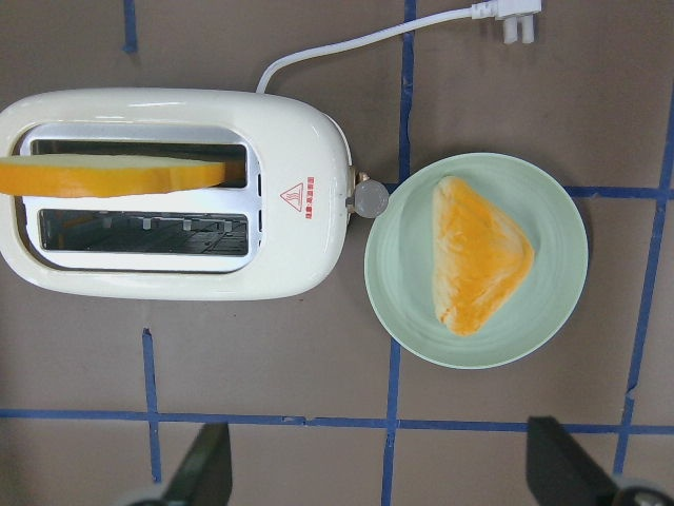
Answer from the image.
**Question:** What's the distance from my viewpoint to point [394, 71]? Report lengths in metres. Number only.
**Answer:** 0.421

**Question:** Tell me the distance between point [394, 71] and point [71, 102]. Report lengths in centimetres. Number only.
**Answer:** 25.6

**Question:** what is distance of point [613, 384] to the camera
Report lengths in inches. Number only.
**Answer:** 18.8

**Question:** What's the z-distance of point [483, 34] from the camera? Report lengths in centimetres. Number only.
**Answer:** 41.3

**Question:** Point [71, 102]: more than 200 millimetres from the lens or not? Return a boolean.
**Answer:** true

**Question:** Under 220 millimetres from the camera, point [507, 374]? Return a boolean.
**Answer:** false

